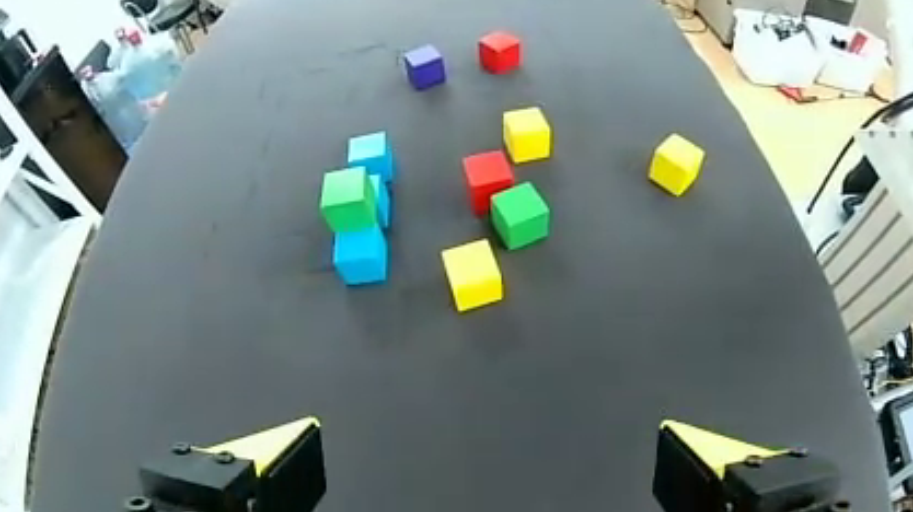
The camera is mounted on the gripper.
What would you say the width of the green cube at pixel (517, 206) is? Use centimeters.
3.8
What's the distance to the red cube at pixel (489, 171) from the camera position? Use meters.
0.328
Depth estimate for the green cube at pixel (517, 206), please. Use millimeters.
309
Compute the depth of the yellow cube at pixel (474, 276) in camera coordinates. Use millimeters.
283
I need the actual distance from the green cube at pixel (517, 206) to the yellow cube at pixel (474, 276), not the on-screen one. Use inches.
2.4
